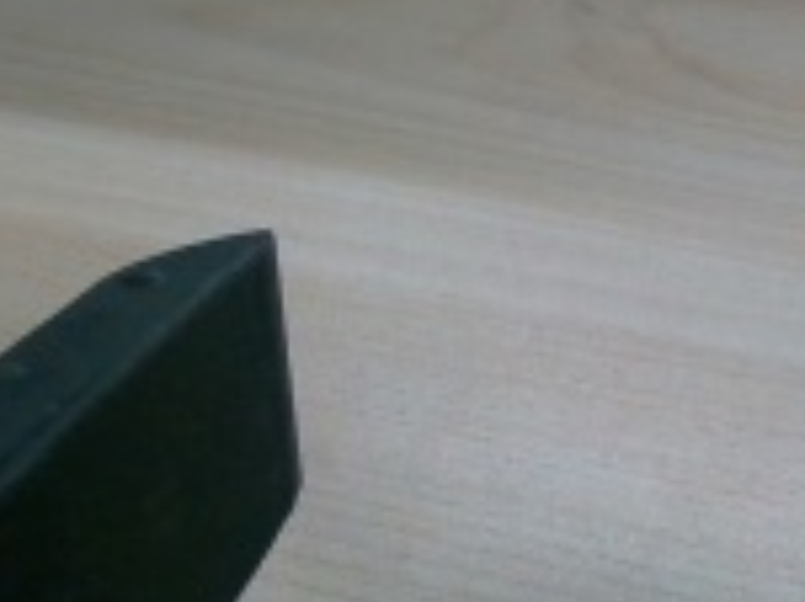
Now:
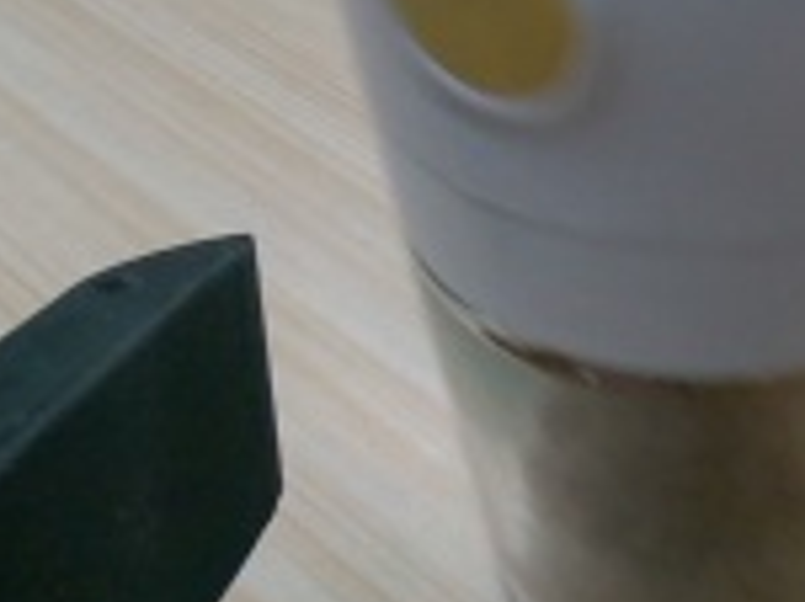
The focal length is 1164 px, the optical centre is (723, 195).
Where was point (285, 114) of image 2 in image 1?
out of view
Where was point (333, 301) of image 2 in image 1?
out of view
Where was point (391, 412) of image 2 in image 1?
out of view
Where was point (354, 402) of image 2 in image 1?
out of view
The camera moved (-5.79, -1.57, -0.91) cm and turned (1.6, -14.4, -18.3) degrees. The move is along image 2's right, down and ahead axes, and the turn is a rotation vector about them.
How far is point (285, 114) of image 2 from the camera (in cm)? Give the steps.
In image 1: out of view, so can't triangulate
Depth ≈ 13.7 cm
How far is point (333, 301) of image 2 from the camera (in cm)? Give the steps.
In image 1: out of view, so can't triangulate
Depth ≈ 11.4 cm
